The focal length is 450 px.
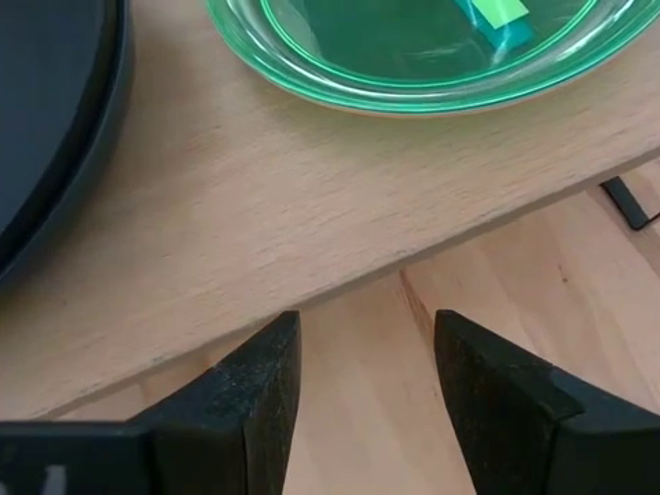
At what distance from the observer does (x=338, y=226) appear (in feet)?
0.434

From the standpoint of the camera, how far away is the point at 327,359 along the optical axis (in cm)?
26.0

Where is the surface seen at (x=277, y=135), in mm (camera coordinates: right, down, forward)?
(-17, -37, 146)

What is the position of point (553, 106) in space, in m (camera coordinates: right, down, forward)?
(0.067, -0.042, 0.132)

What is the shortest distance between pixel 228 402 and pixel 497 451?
0.047 m

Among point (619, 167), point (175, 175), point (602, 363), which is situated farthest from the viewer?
point (602, 363)

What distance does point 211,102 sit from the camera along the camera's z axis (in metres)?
0.155

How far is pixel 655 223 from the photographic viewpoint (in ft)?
0.826

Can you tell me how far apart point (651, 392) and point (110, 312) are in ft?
0.838

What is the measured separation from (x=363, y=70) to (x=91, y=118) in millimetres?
82

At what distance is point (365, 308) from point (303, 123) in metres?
0.145

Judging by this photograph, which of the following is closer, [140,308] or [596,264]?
[140,308]

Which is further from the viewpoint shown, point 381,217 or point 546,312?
point 546,312

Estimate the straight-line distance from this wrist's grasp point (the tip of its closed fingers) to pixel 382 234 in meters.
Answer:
0.031

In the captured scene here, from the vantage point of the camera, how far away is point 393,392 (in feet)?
0.814

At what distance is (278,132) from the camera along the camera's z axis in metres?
0.146

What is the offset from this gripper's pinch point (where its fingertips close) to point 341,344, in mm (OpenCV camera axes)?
(-4, 37, 152)

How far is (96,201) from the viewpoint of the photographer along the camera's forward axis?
0.150 meters

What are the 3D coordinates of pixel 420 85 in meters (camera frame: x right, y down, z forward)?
(0.027, -0.049, 0.135)

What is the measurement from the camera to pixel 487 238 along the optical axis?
10.46 inches

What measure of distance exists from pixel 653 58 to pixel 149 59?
0.168 meters

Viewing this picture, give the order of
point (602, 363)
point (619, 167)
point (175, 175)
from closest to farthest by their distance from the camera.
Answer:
point (619, 167) → point (175, 175) → point (602, 363)

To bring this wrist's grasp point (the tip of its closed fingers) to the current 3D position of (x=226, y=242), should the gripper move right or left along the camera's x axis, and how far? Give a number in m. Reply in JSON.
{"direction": "left", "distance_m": 0.042}

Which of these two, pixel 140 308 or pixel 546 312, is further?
pixel 546 312

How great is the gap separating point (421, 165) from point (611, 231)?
181mm

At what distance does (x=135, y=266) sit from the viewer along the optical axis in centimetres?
14.0

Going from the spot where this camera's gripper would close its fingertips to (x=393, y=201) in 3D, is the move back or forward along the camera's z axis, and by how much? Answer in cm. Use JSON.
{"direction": "forward", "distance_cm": 2.3}
